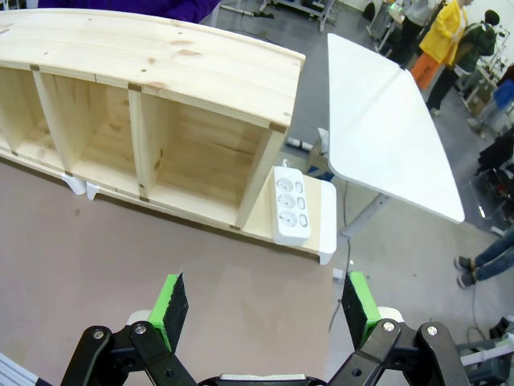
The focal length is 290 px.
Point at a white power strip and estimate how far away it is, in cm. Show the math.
Position in the image: (290, 212)
Edges: (271, 207), (306, 205)
Size in pixels = √((306 − 271)² + (207 − 205)²) = 35 px
Real size ≈ 7.4 cm
Depth = focal length × real size / size in pixels = 290 × 7.4 / 35 = 61.3 cm
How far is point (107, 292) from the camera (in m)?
0.486
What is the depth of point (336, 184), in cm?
214.0
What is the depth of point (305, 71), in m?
3.050
